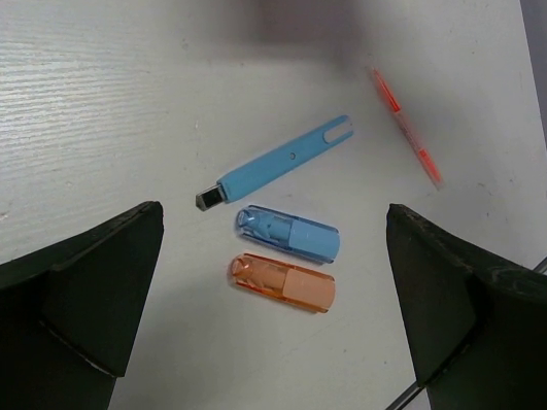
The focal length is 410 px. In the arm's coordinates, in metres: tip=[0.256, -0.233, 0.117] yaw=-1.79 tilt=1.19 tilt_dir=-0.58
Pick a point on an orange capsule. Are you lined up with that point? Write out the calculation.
Orange capsule: pixel (307, 288)
Going straight down, the gripper lands at: (157, 219)
Offset right in the image: about 0.103 m
Offset up in the image: about -0.044 m
Image right, in the arm's axes = (cos(yaw), sin(yaw)) = (cos(-1.79), sin(-1.79)) = (-0.217, -0.976)
Image up, in the arm's axes = (-sin(yaw), cos(yaw)) = (0.976, -0.217)
Move = offset right * image right + offset up * image up = 0.103 * (-0.217, -0.976) + (-0.044) * (0.976, -0.217) = (-0.065, -0.091) m
Target = tip + move = (0.256, -0.233) + (-0.065, -0.091) = (0.191, -0.324) m
Length of the move = sqrt((-0.065)^2 + (-0.091)^2) = 0.112 m
Lined up (within 0.02 m)? 0.112 >= 0.02, so no
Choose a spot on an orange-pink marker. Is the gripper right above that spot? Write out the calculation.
Orange-pink marker: pixel (423, 157)
Going straight down, the gripper lands at: (157, 219)
Offset right in the image: about 0.265 m
Offset up in the image: about 0.069 m
Image right, in the arm's axes = (cos(yaw), sin(yaw)) = (cos(-1.79), sin(-1.79)) = (-0.217, -0.976)
Image up, in the arm's axes = (-sin(yaw), cos(yaw)) = (0.976, -0.217)
Move = offset right * image right + offset up * image up = 0.265 * (-0.217, -0.976) + 0.069 * (0.976, -0.217) = (0.010, -0.274) m
Target = tip + move = (0.256, -0.233) + (0.010, -0.274) = (0.266, -0.507) m
Length of the move = sqrt(0.010^2 + (-0.274)^2) = 0.274 m
Lined up (within 0.02 m)? 0.274 >= 0.02, so no
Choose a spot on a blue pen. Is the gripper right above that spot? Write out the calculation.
Blue pen: pixel (272, 165)
Going straight down, the gripper lands at: (157, 219)
Offset right in the image: about 0.074 m
Offset up in the image: about 0.039 m
Image right, in the arm's axes = (cos(yaw), sin(yaw)) = (cos(-1.79), sin(-1.79)) = (-0.217, -0.976)
Image up, in the arm's axes = (-sin(yaw), cos(yaw)) = (0.976, -0.217)
Move = offset right * image right + offset up * image up = 0.074 * (-0.217, -0.976) + 0.039 * (0.976, -0.217) = (0.022, -0.081) m
Target = tip + move = (0.256, -0.233) + (0.022, -0.081) = (0.278, -0.314) m
Length of the move = sqrt(0.022^2 + (-0.081)^2) = 0.084 m
Lined up (within 0.02 m)? 0.084 >= 0.02, so no
